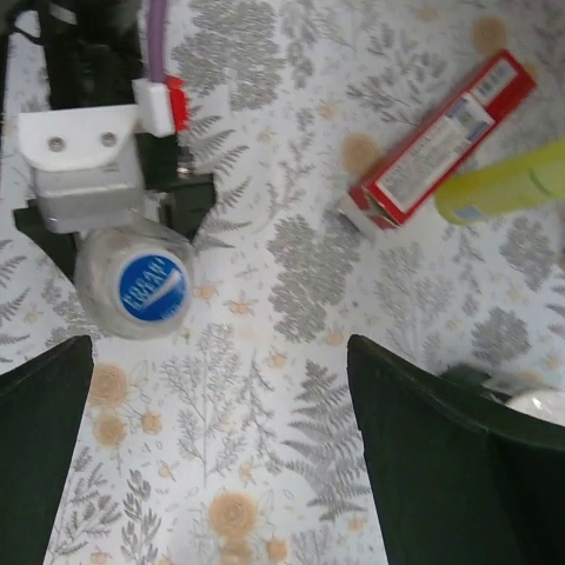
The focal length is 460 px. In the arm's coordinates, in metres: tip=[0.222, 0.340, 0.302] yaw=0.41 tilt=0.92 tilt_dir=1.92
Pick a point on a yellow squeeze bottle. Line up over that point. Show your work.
Yellow squeeze bottle: pixel (560, 170)
Where the gripper would land: (195, 320)
Gap right in the image: about 0.239 m
Gap up in the image: about 0.106 m
Image right, in the arm's axes = (cos(yaw), sin(yaw)) = (cos(0.41), sin(0.41)) = (0.917, 0.399)
Image up, in the arm's axes = (-sin(yaw), cos(yaw)) = (-0.399, 0.917)
Move = gap right * image right + gap up * image up = 0.239 * (0.917, 0.399) + 0.106 * (-0.399, 0.917) = (0.177, 0.193) m
Target = tip + move = (0.222, 0.340) + (0.177, 0.193) = (0.399, 0.533) m
Length of the move = sqrt(0.177^2 + 0.193^2) = 0.262 m
Lined up before moving (within 0.02 m)? 0.262 >= 0.02, so no
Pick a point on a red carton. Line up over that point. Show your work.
Red carton: pixel (419, 164)
Where the gripper would land: (195, 320)
Gap right in the image: about 0.197 m
Gap up in the image: about 0.140 m
Image right, in the arm's axes = (cos(yaw), sin(yaw)) = (cos(0.41), sin(0.41)) = (0.917, 0.399)
Image up, in the arm's axes = (-sin(yaw), cos(yaw)) = (-0.399, 0.917)
Move = gap right * image right + gap up * image up = 0.197 * (0.917, 0.399) + 0.140 * (-0.399, 0.917) = (0.125, 0.207) m
Target = tip + move = (0.222, 0.340) + (0.125, 0.207) = (0.347, 0.547) m
Length of the move = sqrt(0.125^2 + 0.207^2) = 0.242 m
Lined up before moving (within 0.02 m)? 0.242 >= 0.02, so no
